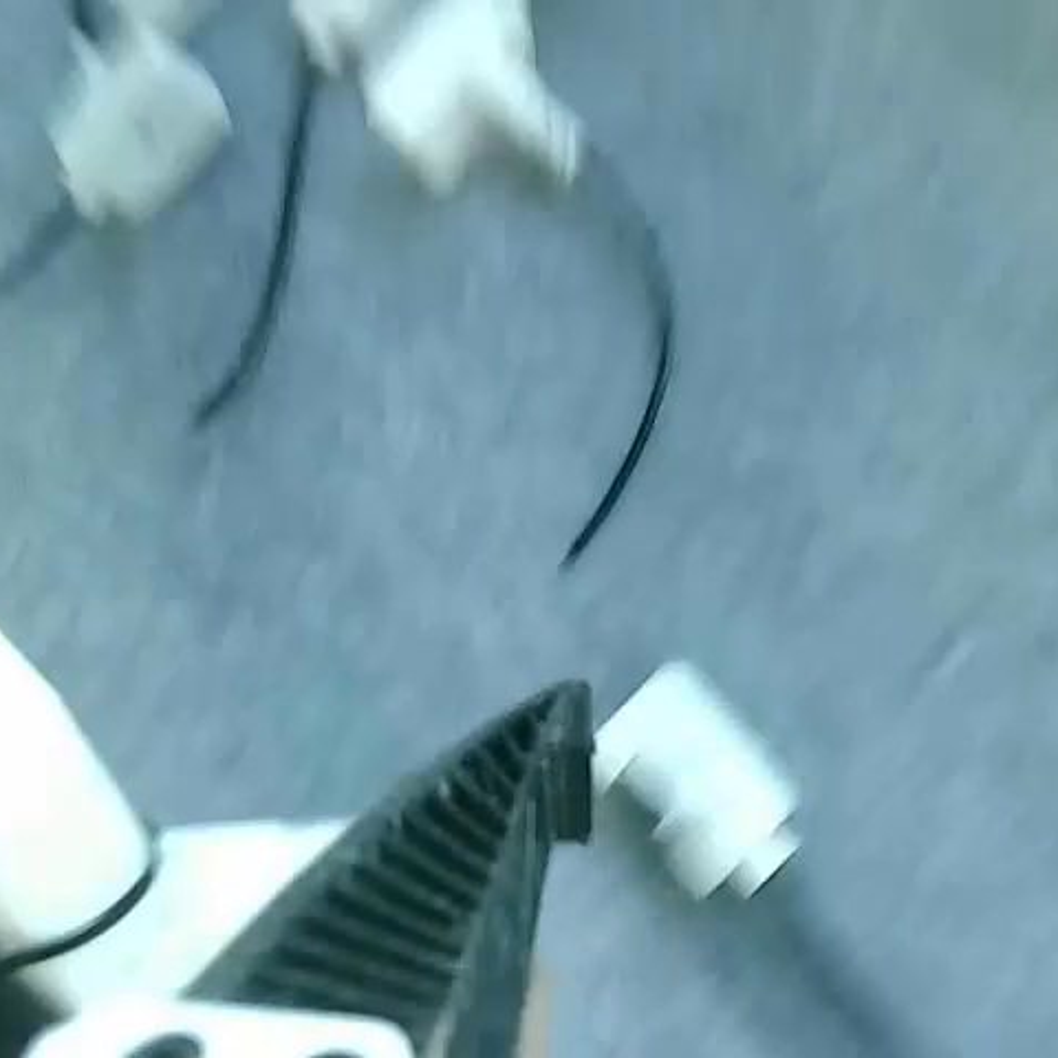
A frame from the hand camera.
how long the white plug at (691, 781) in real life I'd say 2.2 in.
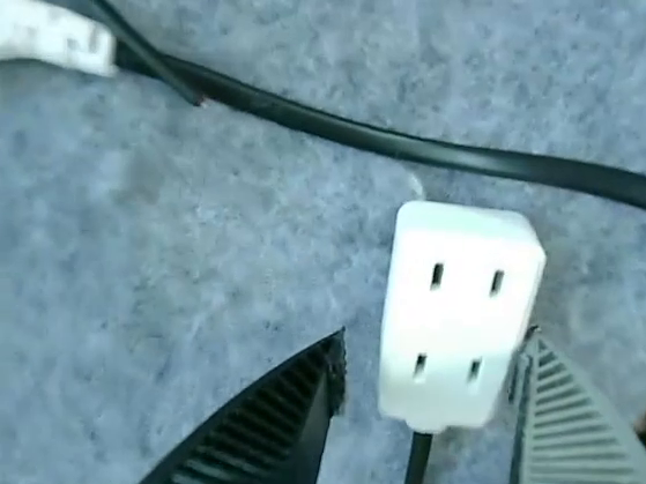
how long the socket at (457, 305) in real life I'd say 2.1 in.
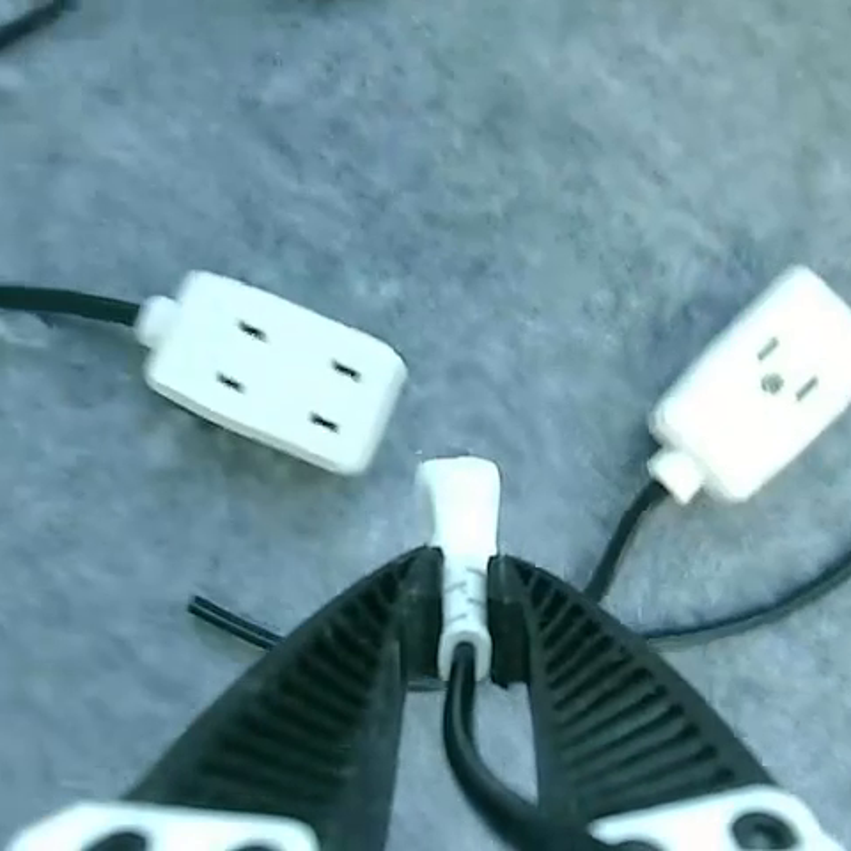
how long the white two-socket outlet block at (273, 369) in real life I'd say 2.3 in.
